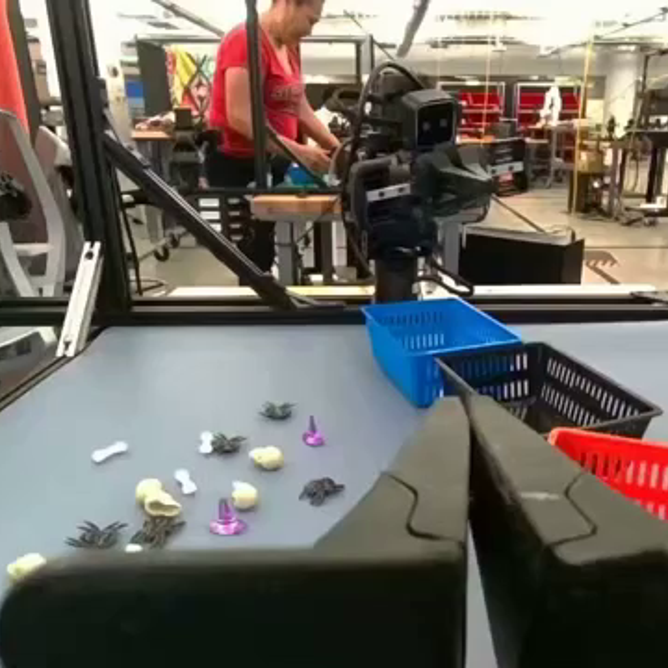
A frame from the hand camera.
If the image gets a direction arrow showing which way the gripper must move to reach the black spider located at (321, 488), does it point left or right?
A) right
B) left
B)
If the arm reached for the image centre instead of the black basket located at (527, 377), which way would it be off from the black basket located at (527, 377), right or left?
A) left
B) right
A)
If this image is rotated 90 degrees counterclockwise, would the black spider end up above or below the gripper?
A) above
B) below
B)
